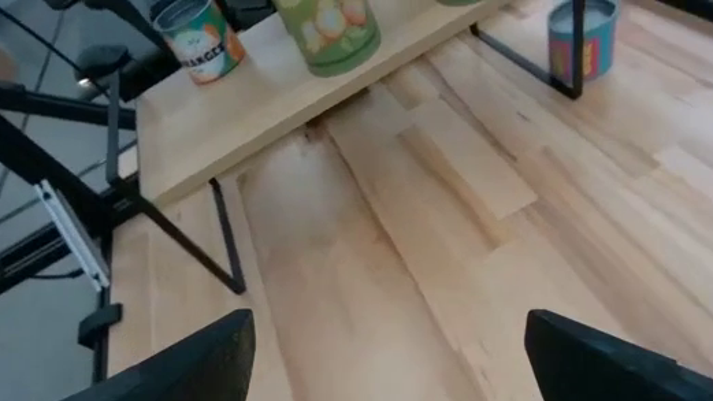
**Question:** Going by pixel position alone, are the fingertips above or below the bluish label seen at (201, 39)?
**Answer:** below

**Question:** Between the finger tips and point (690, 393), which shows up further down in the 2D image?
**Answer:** point (690, 393)

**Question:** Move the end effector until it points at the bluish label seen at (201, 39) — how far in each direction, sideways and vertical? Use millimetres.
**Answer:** 153 mm left, 94 mm up

